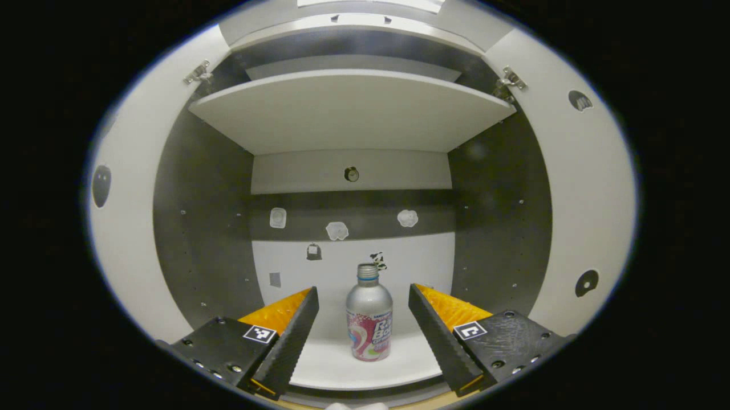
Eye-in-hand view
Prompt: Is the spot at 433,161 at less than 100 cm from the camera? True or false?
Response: True.

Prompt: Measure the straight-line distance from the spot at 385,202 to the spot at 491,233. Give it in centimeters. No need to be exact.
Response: 23 cm

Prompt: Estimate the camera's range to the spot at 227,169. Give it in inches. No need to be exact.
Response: 10 in or so.

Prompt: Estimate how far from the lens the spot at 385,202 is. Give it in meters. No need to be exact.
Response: Maybe 0.39 m.

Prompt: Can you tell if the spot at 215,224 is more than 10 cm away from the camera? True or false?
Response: True.

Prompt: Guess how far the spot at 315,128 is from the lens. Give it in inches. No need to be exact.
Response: Its depth is about 11 in.

